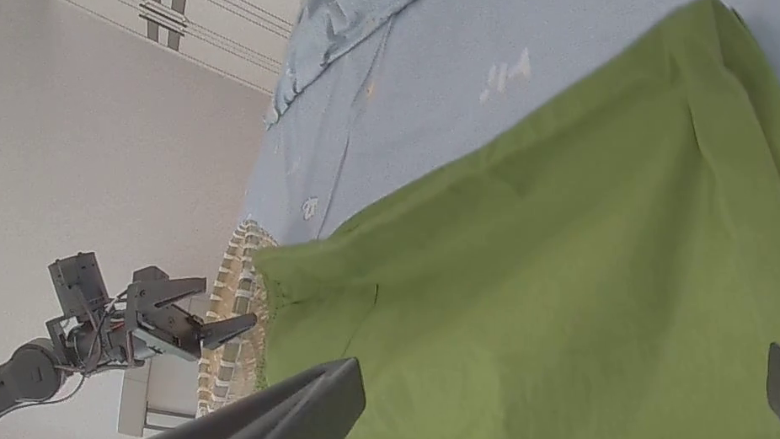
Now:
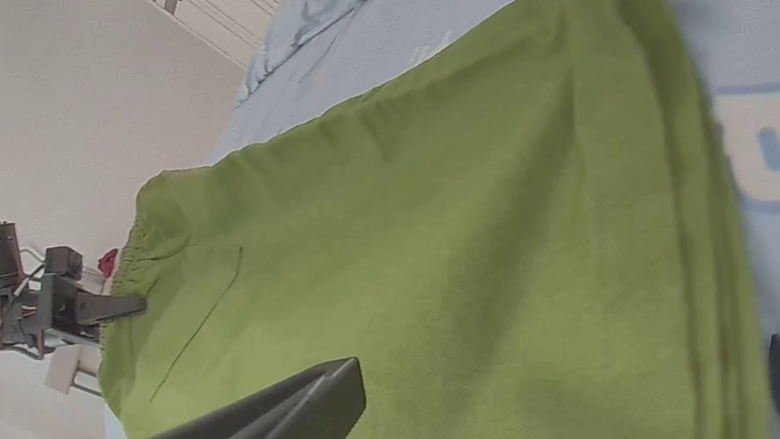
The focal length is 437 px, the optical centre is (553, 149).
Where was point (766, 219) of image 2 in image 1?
out of view
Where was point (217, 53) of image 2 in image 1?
[229, 80]
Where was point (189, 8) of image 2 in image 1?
[193, 41]
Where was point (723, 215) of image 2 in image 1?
out of view
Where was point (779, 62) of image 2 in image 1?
out of view
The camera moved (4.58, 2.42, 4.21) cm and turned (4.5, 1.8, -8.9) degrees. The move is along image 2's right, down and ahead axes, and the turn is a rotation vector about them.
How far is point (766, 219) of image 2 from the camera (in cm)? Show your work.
In image 1: out of view, so can't triangulate
Estimated depth ≈ 9.4 cm
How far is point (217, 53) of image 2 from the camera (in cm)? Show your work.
In image 1: (229, 80)
Lens distortion: too large to triangulate
Estimated depth ≈ 204.6 cm
